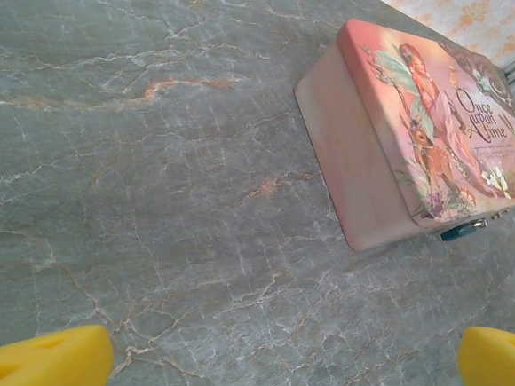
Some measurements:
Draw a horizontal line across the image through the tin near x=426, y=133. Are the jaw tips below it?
yes

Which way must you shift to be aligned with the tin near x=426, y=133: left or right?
right

